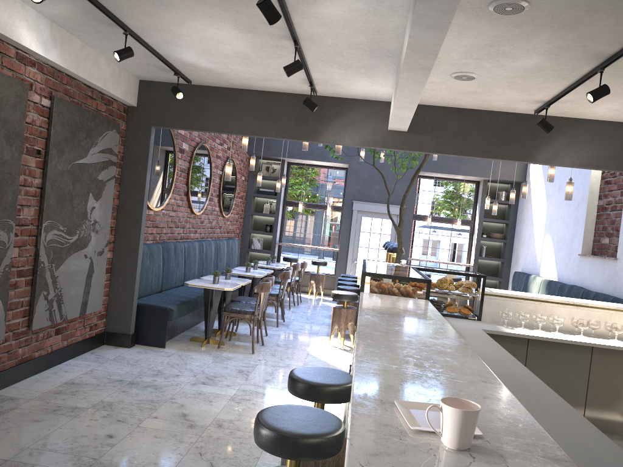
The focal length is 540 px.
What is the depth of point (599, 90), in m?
3.885
